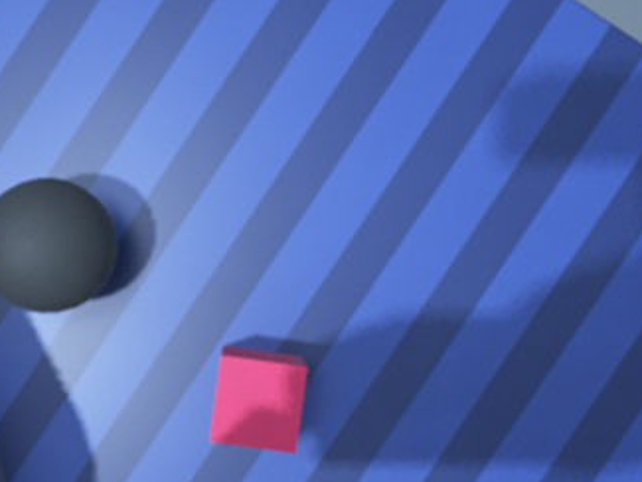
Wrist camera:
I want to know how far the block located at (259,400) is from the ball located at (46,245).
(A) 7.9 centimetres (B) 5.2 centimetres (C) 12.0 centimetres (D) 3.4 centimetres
A
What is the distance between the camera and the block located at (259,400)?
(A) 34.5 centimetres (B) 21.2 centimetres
B
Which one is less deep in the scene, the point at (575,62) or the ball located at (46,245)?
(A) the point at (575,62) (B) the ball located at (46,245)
B
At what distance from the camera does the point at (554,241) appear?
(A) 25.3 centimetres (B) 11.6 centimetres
A
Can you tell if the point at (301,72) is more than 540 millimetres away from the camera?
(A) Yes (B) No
B
